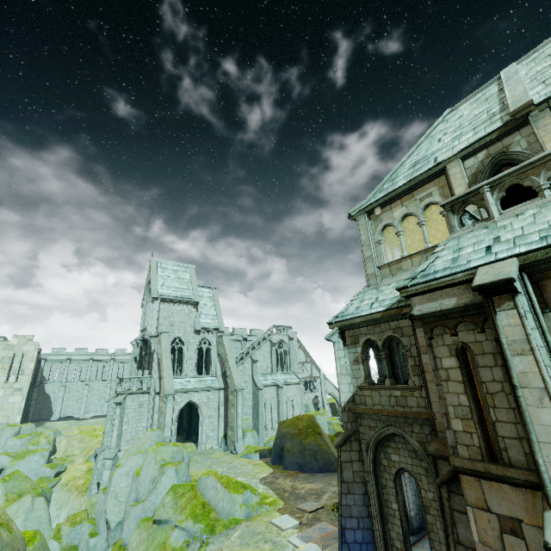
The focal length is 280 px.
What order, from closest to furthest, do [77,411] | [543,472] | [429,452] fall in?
1. [543,472]
2. [429,452]
3. [77,411]

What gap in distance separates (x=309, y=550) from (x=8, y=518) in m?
11.1

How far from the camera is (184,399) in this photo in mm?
28766

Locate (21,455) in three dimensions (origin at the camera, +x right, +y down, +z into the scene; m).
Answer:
(-31.20, 22.20, 33.91)

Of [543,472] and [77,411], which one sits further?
[77,411]

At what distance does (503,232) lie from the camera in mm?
6734

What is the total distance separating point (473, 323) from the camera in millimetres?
6566

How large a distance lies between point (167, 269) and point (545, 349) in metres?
34.3

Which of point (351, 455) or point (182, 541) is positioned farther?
point (182, 541)

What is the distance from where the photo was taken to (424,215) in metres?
11.5

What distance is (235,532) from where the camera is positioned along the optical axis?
12.6 metres

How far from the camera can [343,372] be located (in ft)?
38.8

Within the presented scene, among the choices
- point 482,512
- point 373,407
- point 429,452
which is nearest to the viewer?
point 482,512

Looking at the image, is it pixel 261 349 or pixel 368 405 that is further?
pixel 261 349

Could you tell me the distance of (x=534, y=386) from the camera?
16.5 feet

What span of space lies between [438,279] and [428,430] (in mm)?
5345

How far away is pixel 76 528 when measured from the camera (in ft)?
69.9

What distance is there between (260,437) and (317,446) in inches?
524

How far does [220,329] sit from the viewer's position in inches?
1326

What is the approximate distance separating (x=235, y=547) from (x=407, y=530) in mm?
6949

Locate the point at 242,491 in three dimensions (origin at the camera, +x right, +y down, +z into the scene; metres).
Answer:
(-1.78, 11.61, 14.84)

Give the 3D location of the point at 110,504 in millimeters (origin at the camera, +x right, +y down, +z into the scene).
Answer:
(-11688, 16205, 19531)

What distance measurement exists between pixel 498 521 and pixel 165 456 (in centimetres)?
1905
